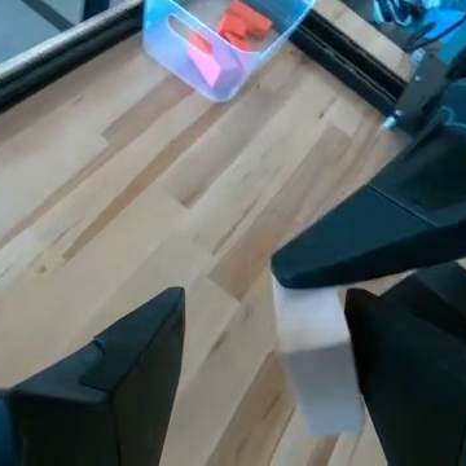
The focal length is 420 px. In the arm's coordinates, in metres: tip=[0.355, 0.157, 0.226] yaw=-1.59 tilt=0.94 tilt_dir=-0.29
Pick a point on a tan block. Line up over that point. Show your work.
Tan block: pixel (315, 356)
Where the gripper would land: (272, 309)
Offset right in the image ≈ 0.004 m
Offset up in the image ≈ -0.014 m
Image right, in the arm's axes = (cos(yaw), sin(yaw)) = (cos(-1.59), sin(-1.59)) = (-0.019, -1.000)
Image up, in the arm's axes = (-sin(yaw), cos(yaw)) = (1.000, -0.019)
Move = offset right × image right + offset up × image up = 0.004 × (-0.019, -1.000) + (-0.014) × (1.000, -0.019) = (-0.014, -0.004) m
New position = tip + move = (0.355, 0.157) + (-0.014, -0.004) = (0.341, 0.153) m
Distance to move = √((-0.014)² + (-0.004)²) = 0.015 m
Lined up already (within 0.02 m)? 0.015 < 0.02, so yes
